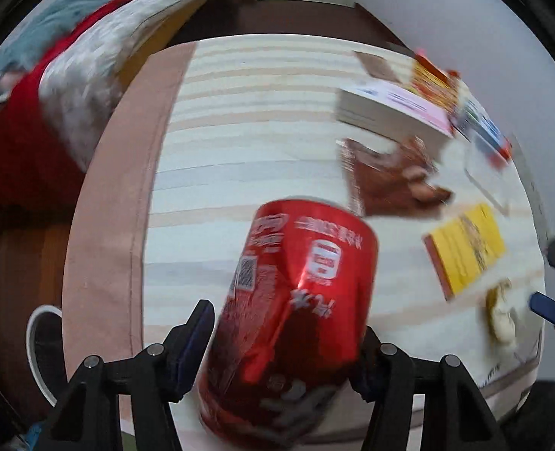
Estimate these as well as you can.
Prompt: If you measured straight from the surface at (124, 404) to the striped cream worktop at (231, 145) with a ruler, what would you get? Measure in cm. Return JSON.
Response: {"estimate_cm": 22.6}

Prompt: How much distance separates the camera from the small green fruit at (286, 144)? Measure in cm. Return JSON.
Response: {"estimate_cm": null}

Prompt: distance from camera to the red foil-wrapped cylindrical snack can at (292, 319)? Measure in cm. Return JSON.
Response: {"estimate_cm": 6.7}

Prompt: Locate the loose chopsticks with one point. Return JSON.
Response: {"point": null}

